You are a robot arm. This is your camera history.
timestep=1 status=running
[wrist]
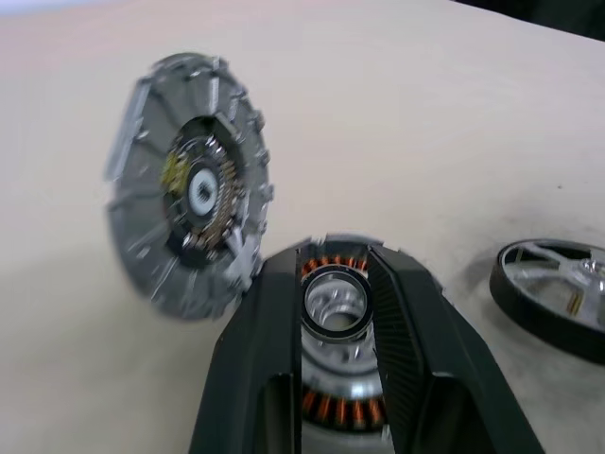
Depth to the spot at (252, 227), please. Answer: Around 0.161 m.
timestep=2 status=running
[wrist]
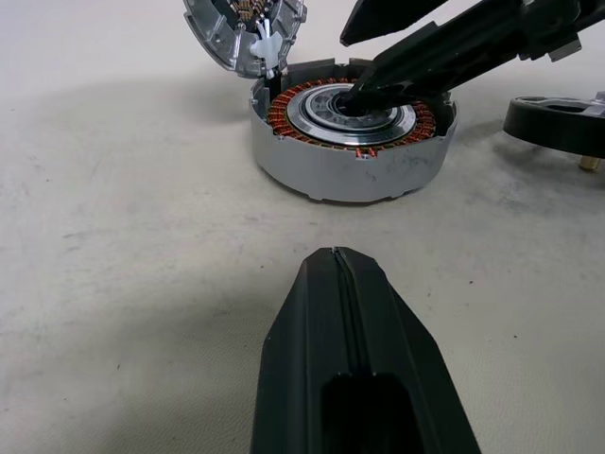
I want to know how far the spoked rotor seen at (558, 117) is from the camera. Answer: Around 0.151 m.
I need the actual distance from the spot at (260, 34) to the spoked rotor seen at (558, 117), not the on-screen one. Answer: Around 0.136 m.
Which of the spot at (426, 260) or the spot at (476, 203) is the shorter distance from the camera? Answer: The spot at (426, 260).
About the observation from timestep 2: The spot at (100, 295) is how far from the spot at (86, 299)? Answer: Around 0.004 m.
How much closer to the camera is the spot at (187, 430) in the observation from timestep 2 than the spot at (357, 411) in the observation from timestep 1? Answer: 0.036 m.
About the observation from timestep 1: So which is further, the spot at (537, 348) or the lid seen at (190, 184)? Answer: The spot at (537, 348).
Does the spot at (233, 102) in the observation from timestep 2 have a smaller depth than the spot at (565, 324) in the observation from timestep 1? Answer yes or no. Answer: No.
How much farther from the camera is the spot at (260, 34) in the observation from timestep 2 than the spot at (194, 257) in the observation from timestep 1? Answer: 0.048 m.
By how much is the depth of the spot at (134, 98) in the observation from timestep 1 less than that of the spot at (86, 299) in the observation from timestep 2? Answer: 0.025 m.
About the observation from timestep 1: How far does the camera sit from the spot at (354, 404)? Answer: Around 0.132 m.
